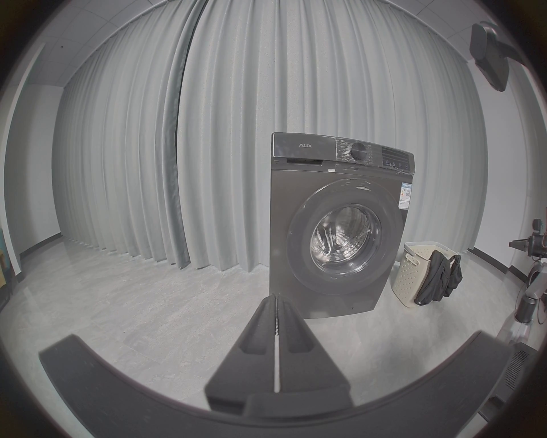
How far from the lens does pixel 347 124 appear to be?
831 millimetres

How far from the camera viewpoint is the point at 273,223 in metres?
0.53

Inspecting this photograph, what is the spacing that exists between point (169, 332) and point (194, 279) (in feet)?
1.49

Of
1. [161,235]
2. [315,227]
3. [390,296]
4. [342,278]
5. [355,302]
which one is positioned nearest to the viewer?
[315,227]

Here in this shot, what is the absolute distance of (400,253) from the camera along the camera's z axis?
105.9 cm

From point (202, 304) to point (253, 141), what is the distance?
3.472 feet

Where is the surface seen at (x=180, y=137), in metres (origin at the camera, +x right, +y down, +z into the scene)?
(-0.596, -0.527, 0.791)

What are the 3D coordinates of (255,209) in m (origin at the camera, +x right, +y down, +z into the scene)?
(-0.118, -0.063, 1.016)

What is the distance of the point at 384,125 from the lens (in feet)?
2.57

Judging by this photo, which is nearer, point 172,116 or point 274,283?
point 274,283

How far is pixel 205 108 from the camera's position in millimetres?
778

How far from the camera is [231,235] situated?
106.4cm

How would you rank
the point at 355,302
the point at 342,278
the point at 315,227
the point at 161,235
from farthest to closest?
1. the point at 161,235
2. the point at 355,302
3. the point at 342,278
4. the point at 315,227

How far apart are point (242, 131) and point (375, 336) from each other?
4.399 feet

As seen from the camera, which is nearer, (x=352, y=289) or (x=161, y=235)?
(x=352, y=289)

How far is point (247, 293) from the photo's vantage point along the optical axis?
0.87 m

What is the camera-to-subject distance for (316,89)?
0.80 metres

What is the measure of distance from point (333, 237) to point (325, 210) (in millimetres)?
185

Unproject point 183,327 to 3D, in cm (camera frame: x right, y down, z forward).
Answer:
(-45.9, 55.7, 57.9)

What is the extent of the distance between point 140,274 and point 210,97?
1410 mm

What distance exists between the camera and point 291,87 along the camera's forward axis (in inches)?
31.01

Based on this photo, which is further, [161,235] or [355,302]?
[161,235]

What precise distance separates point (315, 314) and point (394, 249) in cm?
48.5
